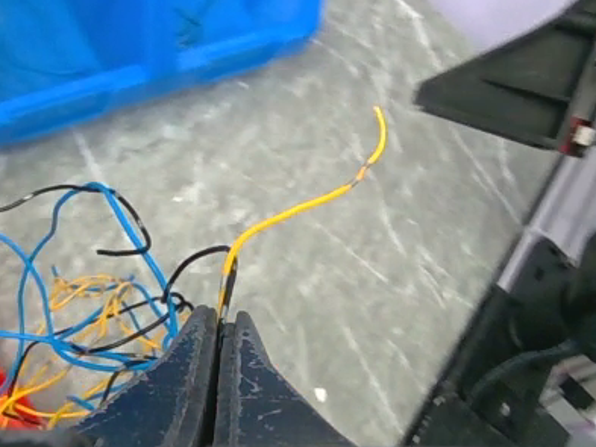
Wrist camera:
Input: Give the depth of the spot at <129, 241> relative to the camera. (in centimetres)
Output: 47 cm
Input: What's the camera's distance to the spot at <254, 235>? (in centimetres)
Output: 51 cm
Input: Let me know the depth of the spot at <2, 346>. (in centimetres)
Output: 40 cm
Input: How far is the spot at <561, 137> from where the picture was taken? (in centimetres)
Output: 35 cm
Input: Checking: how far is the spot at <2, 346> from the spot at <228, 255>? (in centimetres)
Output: 17 cm
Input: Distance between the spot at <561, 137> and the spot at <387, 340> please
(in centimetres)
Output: 24 cm
